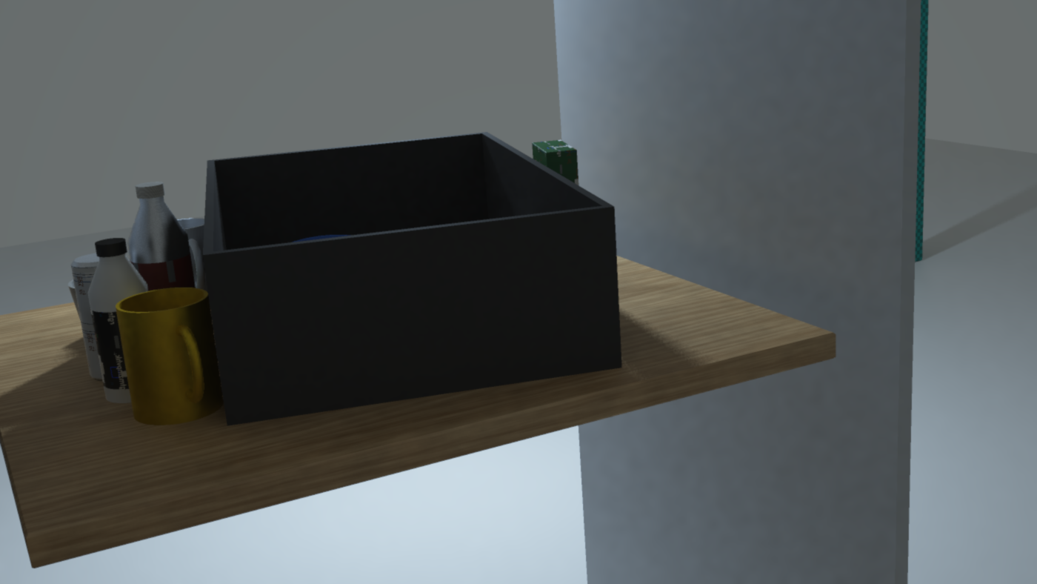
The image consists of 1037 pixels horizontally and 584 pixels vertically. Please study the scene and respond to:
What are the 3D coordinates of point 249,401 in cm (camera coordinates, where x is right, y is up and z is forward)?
(-25.9, -10.5, 116.0)

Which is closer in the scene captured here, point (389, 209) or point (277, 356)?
point (277, 356)

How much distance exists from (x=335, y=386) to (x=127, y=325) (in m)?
0.206

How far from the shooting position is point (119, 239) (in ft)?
4.050

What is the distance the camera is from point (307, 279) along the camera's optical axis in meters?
1.144

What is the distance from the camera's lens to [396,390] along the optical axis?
1193mm

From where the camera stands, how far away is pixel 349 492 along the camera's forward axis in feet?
8.807

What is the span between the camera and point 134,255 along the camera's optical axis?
1.319 m

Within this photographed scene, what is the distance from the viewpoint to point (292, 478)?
41.42 inches

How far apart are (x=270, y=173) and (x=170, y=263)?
1.306 feet

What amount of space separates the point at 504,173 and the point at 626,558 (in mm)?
745

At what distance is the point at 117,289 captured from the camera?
121.5cm

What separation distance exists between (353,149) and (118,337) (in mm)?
575

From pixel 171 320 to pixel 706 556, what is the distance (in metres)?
0.959

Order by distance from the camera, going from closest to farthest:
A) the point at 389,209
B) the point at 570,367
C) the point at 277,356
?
the point at 277,356, the point at 570,367, the point at 389,209

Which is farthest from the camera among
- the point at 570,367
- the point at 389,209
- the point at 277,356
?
the point at 389,209

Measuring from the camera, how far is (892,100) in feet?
4.213

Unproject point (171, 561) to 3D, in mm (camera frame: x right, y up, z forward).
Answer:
(-699, -542, 2425)

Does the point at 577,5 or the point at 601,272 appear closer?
the point at 601,272

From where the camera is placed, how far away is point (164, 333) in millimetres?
1150

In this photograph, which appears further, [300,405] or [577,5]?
[577,5]

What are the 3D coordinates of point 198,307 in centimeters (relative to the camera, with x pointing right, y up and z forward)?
(-31.0, -1.5, 116.9)

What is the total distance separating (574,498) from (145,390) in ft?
5.021
